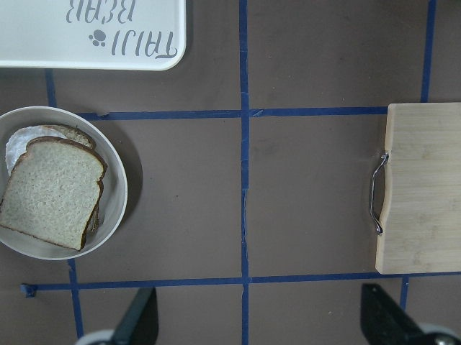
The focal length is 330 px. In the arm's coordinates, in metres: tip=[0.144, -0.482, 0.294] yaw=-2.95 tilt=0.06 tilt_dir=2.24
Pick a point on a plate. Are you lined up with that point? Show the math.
Plate: pixel (112, 203)
Where the gripper would land: (235, 183)
Error right in the image ≈ -0.164 m
Error up in the image ≈ -0.022 m
Image right, in the arm's axes = (cos(yaw), sin(yaw)) = (cos(-2.95), sin(-2.95)) = (-0.982, -0.190)
Image up, in the arm's axes = (-sin(yaw), cos(yaw)) = (0.190, -0.982)
Move = error right * image right + error up * image up = -0.164 * (-0.982, -0.190) + (-0.022) * (0.190, -0.982) = (0.157, 0.053) m
Target = tip + move = (0.144, -0.482) + (0.157, 0.053) = (0.301, -0.429) m
Length of the move = sqrt(0.157^2 + 0.053^2) = 0.166 m
Lined up (within 0.02 m)? 0.166 >= 0.02, so no
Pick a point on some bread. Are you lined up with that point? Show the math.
Bread: pixel (53, 190)
Where the gripper would land: (235, 183)
Error right in the image ≈ -0.221 m
Error up in the image ≈ 0.003 m
Image right, in the arm's axes = (cos(yaw), sin(yaw)) = (cos(-2.95), sin(-2.95)) = (-0.982, -0.190)
Image up, in the arm's axes = (-sin(yaw), cos(yaw)) = (0.190, -0.982)
Move = error right * image right + error up * image up = -0.221 * (-0.982, -0.190) + 0.003 * (0.190, -0.982) = (0.218, 0.039) m
Target = tip + move = (0.144, -0.482) + (0.218, 0.039) = (0.362, -0.443) m
Length of the move = sqrt(0.218^2 + 0.039^2) = 0.221 m
Lined up (within 0.02 m)? 0.221 >= 0.02, so no
